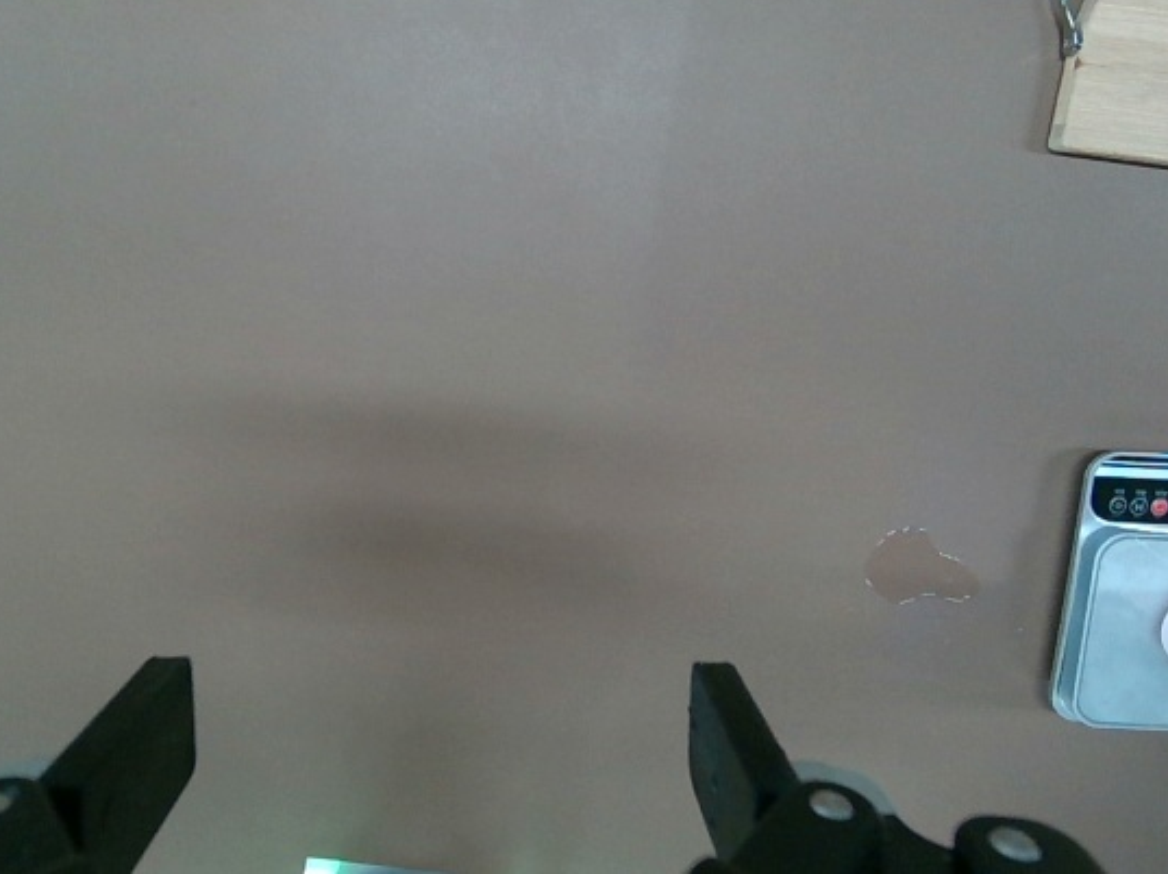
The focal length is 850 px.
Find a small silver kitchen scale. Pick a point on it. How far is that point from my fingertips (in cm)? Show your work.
Where the fingertips would meet: pixel (445, 680), depth ≈ 16.4 cm
Small silver kitchen scale: pixel (1123, 644), depth ≈ 58.1 cm
Forward = object depth − fingertip depth = 58.1 − 16.4 = 41.7 cm
Right of the fingertips ≈ 44.5 cm
Down from the fingertips ≈ 13.5 cm
Straight-line distance = √(forward² + right² + down²) = √(41.7² + 44.5² + 13.5²) = 62.5 cm
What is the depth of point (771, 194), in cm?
56.4
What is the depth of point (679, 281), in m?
0.575
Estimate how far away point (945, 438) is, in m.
0.593
